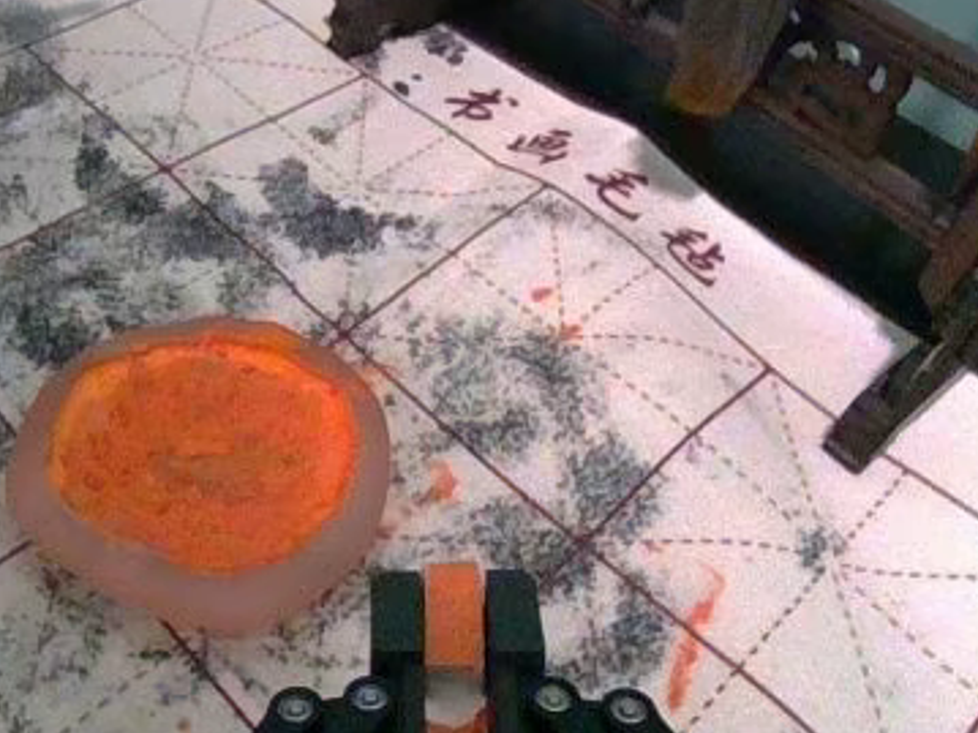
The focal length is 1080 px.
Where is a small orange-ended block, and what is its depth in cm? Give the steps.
Location: (453, 584)
Endpoints: (454, 565), (454, 668)
Size in pixels = 668 - 565 = 103 px
Physical size ≈ 1.5 cm
Distance = focal length * physical size / size in pixels = 1080 * 1.5 / 103 = 15.7 cm
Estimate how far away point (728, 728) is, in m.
0.262
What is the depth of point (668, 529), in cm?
29.7
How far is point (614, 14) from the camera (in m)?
0.382
